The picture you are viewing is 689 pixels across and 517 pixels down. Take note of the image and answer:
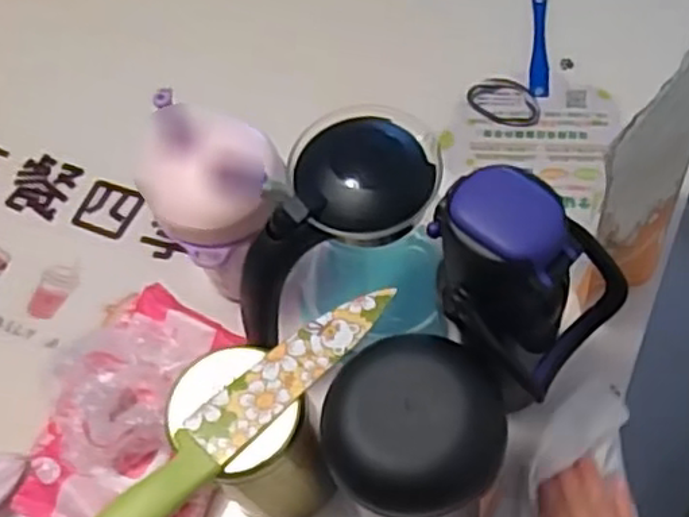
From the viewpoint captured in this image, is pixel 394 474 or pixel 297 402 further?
pixel 297 402

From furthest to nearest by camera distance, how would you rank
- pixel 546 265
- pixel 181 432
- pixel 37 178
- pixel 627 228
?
pixel 37 178
pixel 627 228
pixel 181 432
pixel 546 265

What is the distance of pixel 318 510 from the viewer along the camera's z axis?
0.591 metres

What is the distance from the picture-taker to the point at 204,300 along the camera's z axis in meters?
0.695

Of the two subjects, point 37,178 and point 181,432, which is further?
point 37,178

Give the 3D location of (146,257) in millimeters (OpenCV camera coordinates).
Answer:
(-166, 1, 727)

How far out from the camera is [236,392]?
490 mm

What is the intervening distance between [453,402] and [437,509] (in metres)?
0.059

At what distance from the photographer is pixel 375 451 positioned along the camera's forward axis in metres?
0.440

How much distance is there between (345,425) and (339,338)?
64 mm

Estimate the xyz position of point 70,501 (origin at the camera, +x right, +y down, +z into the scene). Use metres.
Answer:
(-0.183, 0.165, 0.569)

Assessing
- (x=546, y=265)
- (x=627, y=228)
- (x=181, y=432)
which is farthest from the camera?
(x=627, y=228)

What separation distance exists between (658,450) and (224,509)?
1056mm

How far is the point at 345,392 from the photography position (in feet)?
1.532

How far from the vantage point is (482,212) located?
433mm

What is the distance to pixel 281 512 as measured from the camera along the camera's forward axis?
58.2cm

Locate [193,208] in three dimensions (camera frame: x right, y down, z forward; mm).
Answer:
(-97, -32, 561)

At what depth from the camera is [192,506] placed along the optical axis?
59.1 centimetres

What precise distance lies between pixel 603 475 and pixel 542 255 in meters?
0.228

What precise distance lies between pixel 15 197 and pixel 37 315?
4.75 inches

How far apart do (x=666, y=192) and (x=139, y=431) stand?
1.305 feet

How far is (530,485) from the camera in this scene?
566mm

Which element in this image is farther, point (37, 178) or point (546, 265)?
point (37, 178)
